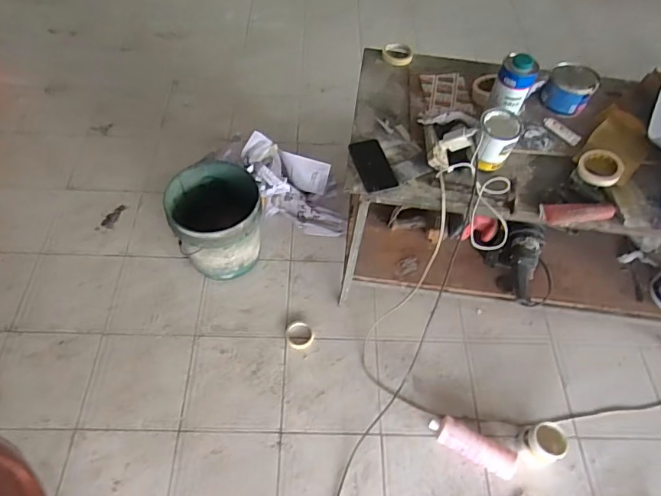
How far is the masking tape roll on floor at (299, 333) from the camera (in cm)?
155.5
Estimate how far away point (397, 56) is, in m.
1.46
